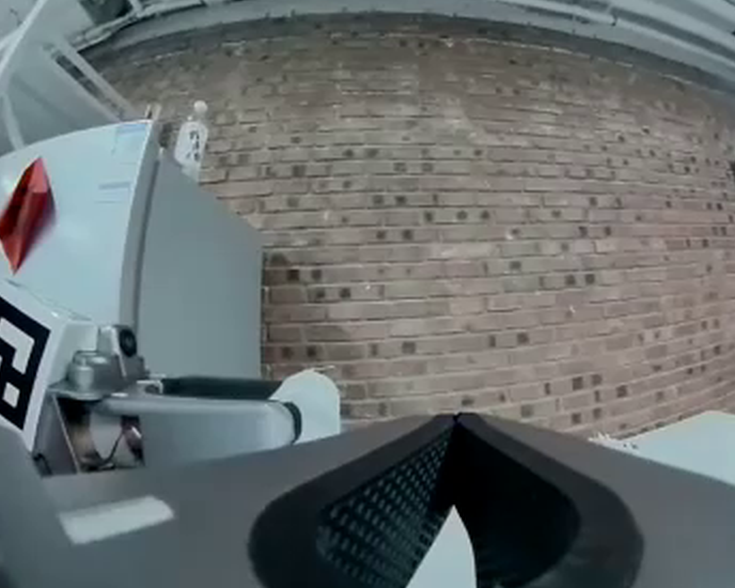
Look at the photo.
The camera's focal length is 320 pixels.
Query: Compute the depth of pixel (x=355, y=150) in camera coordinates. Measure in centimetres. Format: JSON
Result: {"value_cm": 104.8}
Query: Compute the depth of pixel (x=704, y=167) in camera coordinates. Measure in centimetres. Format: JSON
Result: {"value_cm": 88.6}
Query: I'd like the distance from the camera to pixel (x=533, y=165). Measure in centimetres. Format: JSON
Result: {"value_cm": 97.8}
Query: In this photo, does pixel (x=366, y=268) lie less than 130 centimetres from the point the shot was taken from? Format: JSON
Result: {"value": true}
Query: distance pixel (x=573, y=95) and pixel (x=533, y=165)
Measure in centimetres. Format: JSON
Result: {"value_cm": 44.3}
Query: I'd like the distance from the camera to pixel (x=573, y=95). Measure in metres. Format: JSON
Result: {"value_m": 0.991}
